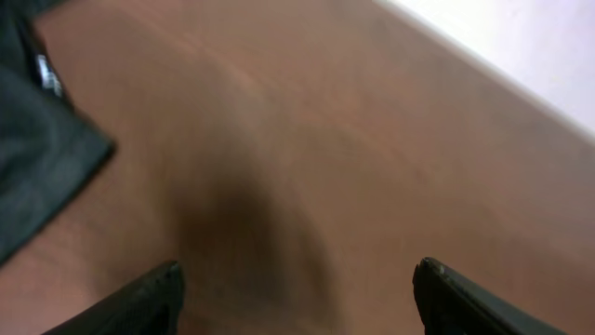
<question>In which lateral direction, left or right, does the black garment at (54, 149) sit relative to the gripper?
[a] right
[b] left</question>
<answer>b</answer>
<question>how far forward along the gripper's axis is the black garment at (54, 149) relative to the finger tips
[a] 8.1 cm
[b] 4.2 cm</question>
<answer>a</answer>
